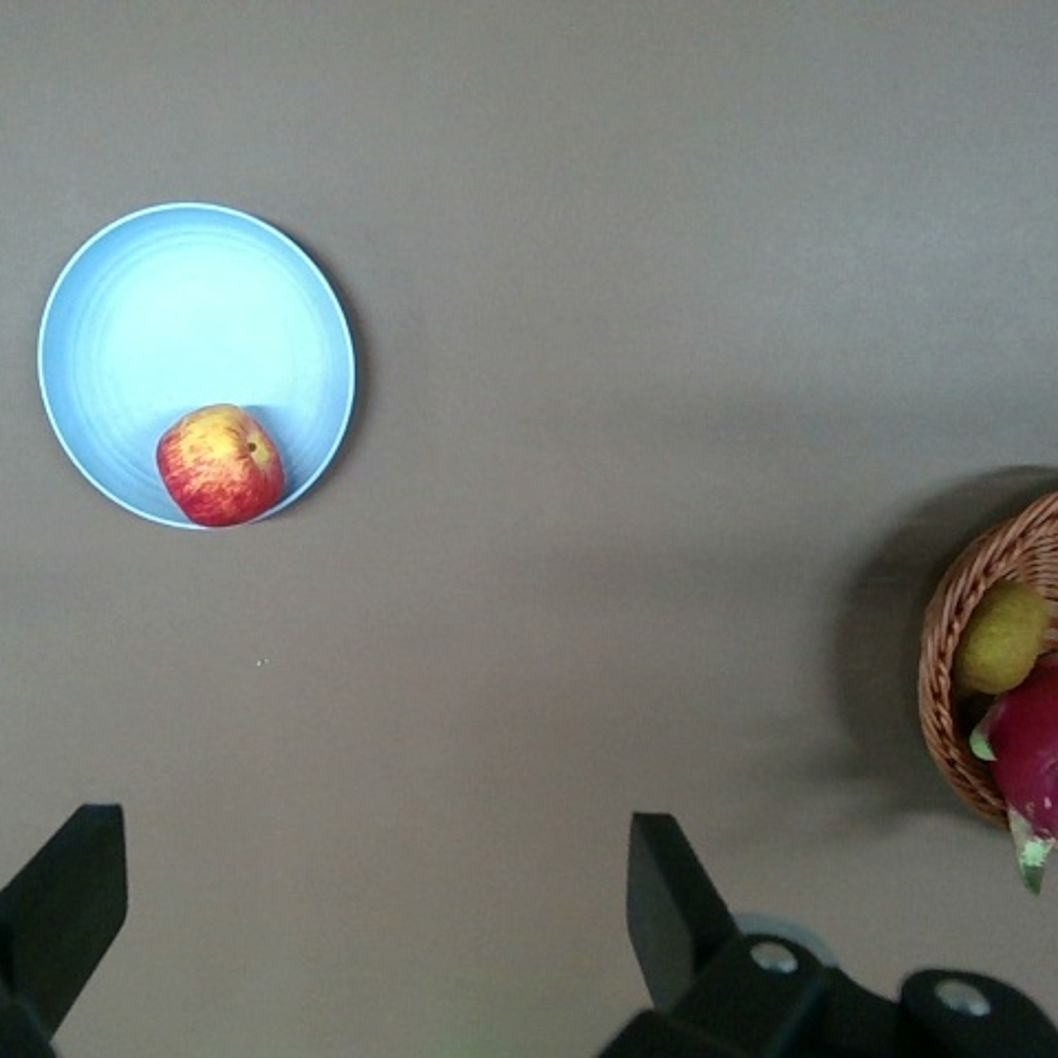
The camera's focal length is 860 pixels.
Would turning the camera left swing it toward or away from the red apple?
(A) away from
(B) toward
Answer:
(B)
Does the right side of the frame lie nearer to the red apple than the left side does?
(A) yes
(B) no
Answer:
(B)
